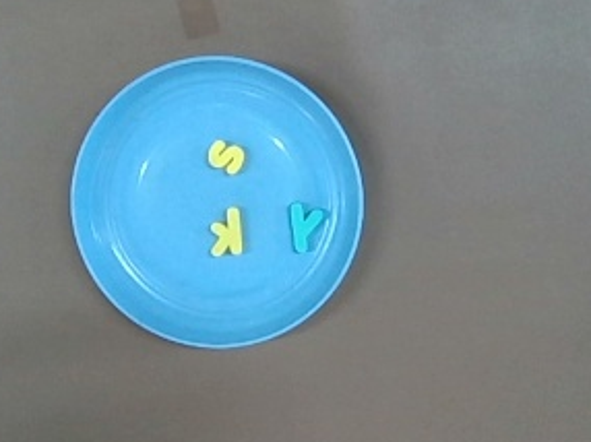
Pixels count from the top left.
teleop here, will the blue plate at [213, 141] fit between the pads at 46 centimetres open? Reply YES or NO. YES
